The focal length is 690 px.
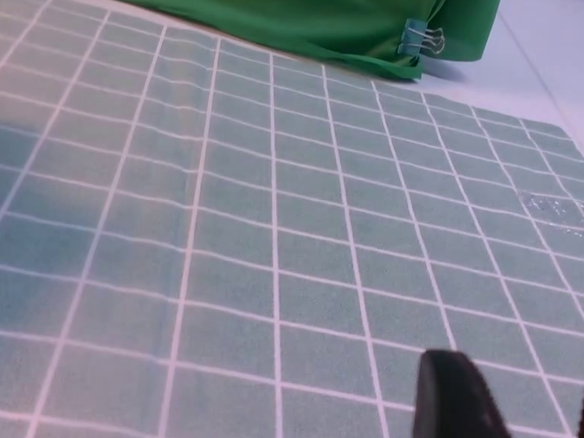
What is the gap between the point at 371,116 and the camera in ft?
1.941

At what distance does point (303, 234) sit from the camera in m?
0.421

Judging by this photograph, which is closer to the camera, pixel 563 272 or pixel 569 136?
pixel 563 272

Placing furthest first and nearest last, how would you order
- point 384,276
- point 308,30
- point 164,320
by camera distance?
point 308,30 > point 384,276 > point 164,320

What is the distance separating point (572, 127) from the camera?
2.313 ft

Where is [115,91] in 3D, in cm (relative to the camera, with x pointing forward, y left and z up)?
(49.8, 12.7, 9.2)

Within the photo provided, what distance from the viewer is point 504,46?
880mm

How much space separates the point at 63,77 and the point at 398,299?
286mm

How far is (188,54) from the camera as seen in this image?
587 millimetres

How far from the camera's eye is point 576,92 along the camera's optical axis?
2.641ft

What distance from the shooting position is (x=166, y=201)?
1.335 feet

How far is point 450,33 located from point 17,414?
551 mm

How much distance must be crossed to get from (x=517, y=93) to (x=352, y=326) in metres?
0.473

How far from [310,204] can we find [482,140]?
0.236 metres

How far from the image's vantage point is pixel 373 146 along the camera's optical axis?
54.5cm

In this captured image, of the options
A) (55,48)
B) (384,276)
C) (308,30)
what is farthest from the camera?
(308,30)

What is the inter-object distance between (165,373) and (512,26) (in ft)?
2.728

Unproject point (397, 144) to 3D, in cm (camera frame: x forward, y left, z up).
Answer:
(56.0, -8.5, 6.0)

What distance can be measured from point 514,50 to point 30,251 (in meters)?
0.707

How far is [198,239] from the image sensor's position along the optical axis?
1.272 ft

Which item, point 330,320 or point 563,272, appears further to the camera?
point 563,272

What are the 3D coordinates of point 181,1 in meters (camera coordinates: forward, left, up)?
(0.636, 0.102, 0.200)
